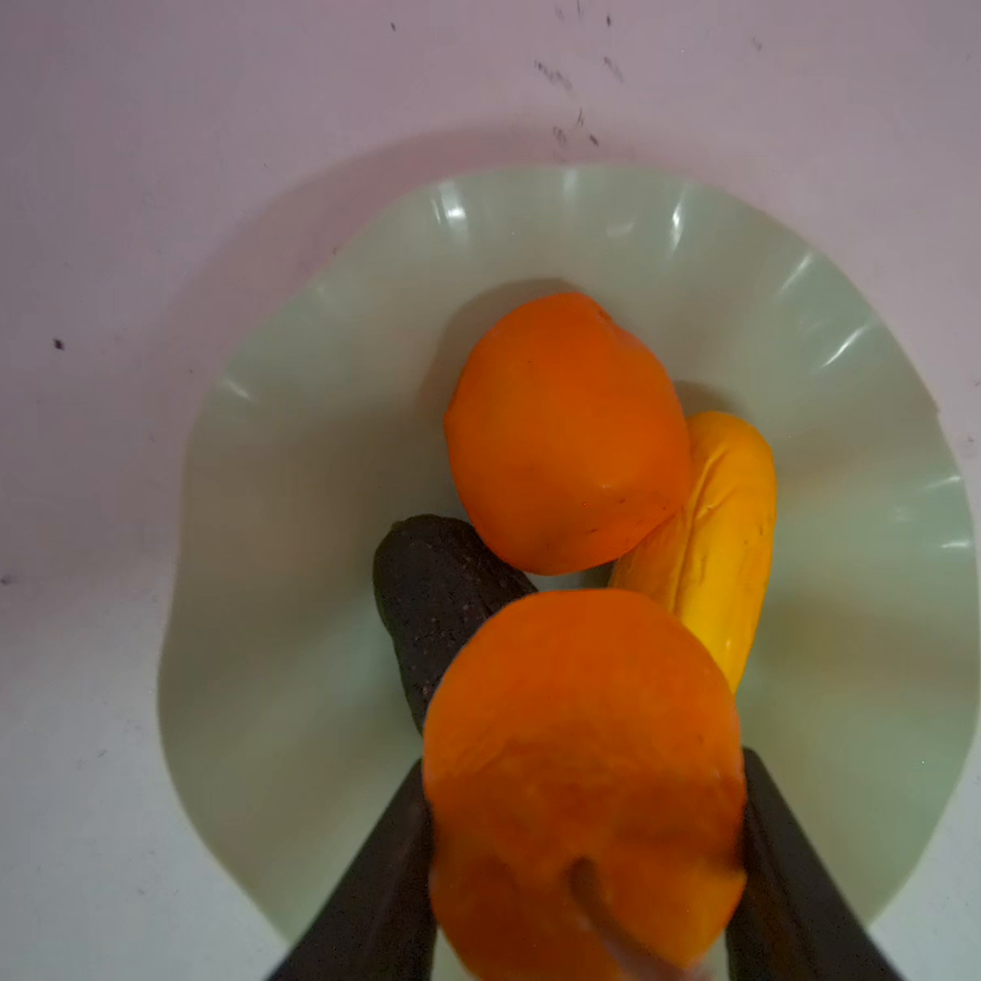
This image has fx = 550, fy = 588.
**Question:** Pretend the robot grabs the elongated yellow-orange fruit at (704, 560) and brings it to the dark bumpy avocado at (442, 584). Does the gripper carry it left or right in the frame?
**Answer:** left

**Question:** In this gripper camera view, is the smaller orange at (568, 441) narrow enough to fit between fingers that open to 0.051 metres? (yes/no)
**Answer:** no

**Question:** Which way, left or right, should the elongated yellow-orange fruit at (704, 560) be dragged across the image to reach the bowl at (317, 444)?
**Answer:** left

